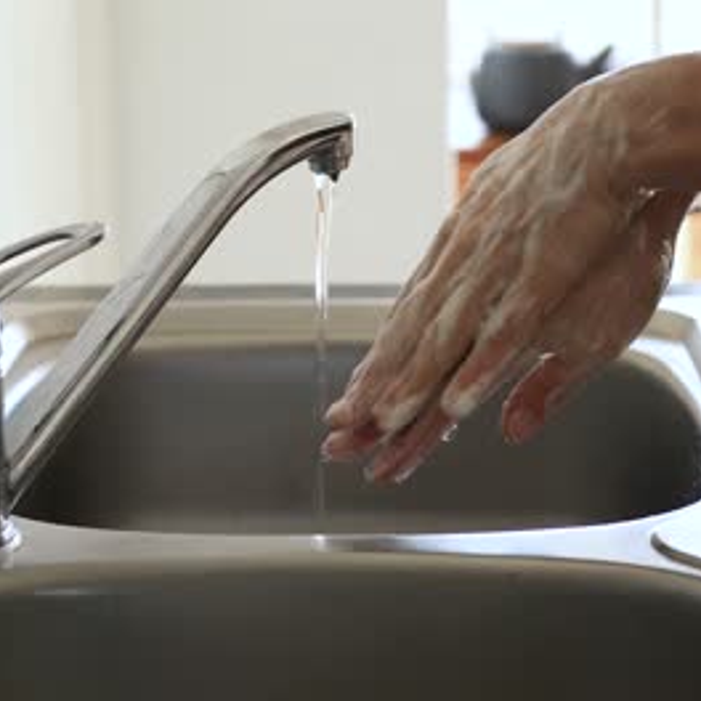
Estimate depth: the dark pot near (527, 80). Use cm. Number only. 304
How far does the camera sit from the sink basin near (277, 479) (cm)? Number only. 151
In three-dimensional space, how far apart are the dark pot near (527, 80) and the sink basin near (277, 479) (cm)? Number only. 161
